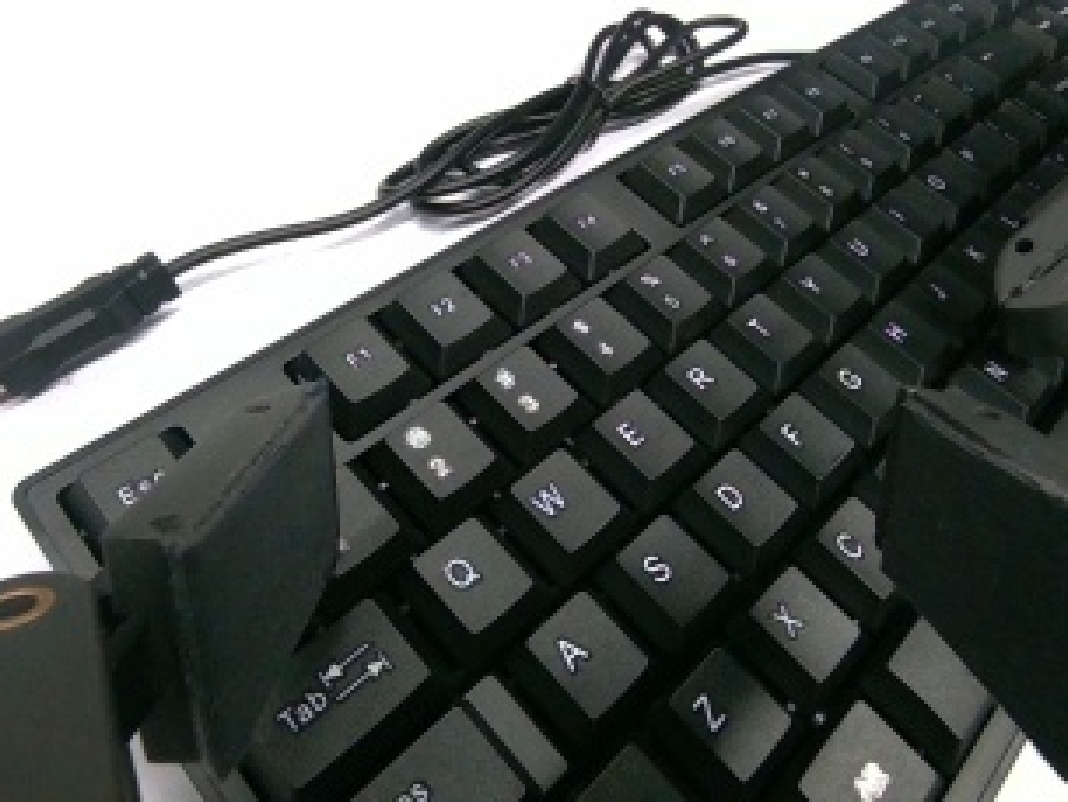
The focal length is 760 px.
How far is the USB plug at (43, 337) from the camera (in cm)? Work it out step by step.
Actual size ≈ 1.2 cm
Edges: (32, 314), (61, 374)
Size in the image = √((61 − 32)² + (374 − 314)²) = 67 px
Distance from the camera = focal length × actual size ÷ size in the image = 760 × 1.2 ÷ 67 = 13.6 cm
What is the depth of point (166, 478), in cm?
6.9
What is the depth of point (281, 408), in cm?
8.4
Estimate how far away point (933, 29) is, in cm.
23.1
